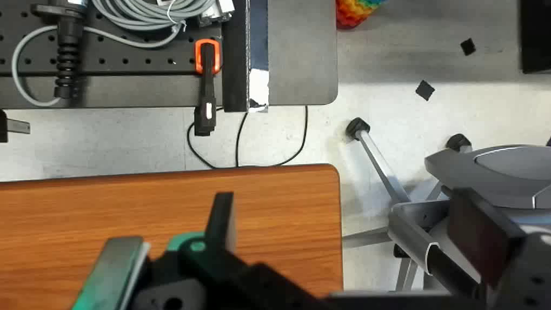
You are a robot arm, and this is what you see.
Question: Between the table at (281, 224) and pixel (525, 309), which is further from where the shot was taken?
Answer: the table at (281, 224)

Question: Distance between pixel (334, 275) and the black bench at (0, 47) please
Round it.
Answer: approx. 45 centimetres

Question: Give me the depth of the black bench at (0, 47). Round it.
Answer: approx. 41 centimetres

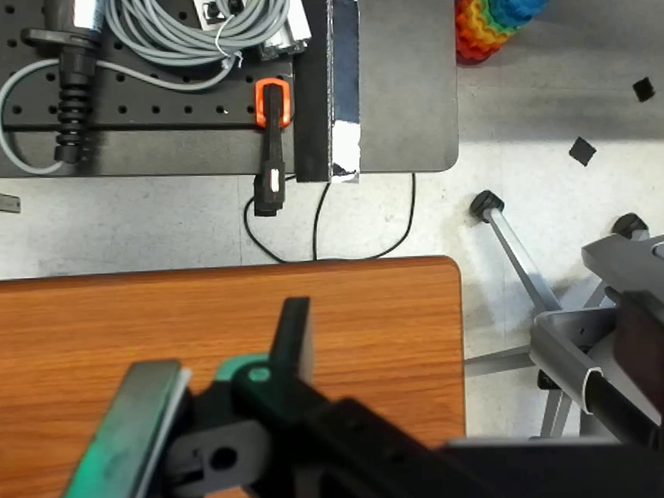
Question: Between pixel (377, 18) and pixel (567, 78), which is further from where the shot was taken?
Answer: pixel (567, 78)

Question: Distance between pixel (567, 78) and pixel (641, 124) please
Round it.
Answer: approx. 22 centimetres

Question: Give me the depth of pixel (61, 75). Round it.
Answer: approx. 42 centimetres

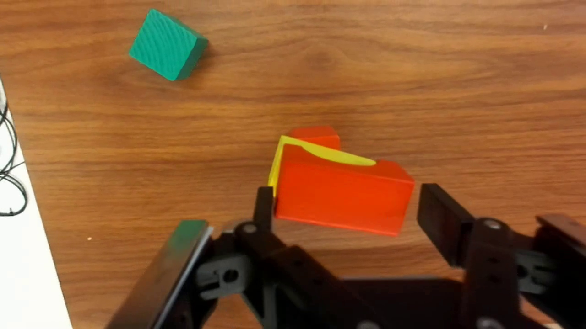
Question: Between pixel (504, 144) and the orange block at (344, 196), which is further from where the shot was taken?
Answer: pixel (504, 144)

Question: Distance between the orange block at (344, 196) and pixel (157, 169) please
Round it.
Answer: approx. 15 centimetres

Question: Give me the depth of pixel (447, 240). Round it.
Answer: approx. 13 centimetres

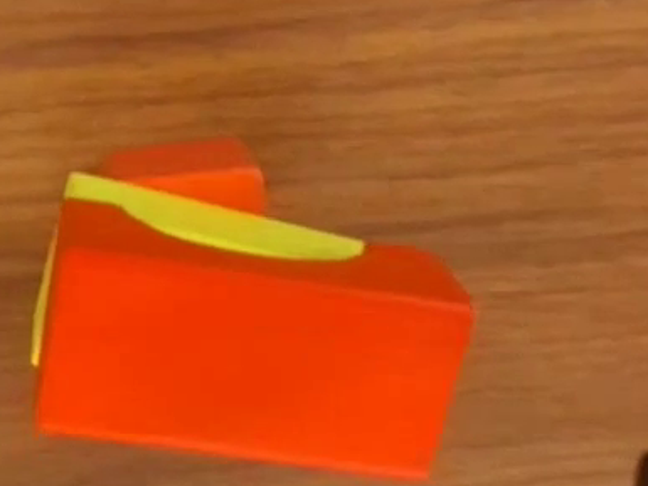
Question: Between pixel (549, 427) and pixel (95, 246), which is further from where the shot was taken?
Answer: pixel (549, 427)

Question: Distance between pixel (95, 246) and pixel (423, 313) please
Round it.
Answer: approx. 5 centimetres

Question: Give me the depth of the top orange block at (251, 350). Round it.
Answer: approx. 17 centimetres

